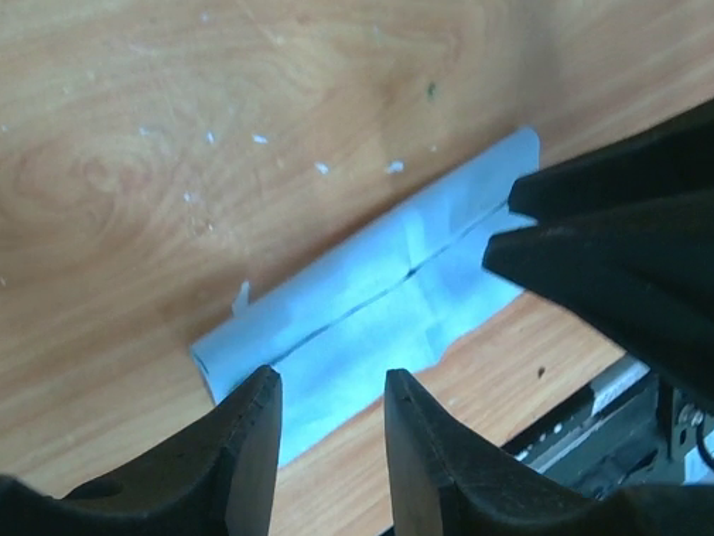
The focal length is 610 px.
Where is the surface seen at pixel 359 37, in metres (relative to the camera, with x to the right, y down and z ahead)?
(0.001, -0.064, 0.173)

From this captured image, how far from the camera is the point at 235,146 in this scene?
16.1 centimetres

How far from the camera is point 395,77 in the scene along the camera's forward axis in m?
0.18

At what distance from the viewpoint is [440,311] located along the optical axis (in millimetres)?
213

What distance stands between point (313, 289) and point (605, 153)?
0.09m

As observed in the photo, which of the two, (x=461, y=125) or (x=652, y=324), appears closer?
(x=652, y=324)

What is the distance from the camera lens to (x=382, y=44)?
0.582 feet

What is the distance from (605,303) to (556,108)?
3.44 inches

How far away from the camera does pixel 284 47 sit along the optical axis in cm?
16.1

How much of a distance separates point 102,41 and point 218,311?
7.4cm

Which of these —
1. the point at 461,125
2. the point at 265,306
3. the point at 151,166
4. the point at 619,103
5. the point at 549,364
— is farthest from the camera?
the point at 549,364

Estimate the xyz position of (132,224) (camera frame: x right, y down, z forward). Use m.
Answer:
(-0.056, -0.011, 0.151)

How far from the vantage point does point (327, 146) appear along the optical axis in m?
0.18

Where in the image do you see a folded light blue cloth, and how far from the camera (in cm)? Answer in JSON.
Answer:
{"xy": [359, 307], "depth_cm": 19.3}

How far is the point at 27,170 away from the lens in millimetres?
134

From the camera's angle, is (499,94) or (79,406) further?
(499,94)

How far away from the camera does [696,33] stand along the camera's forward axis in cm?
25.9

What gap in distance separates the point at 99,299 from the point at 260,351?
0.05 meters
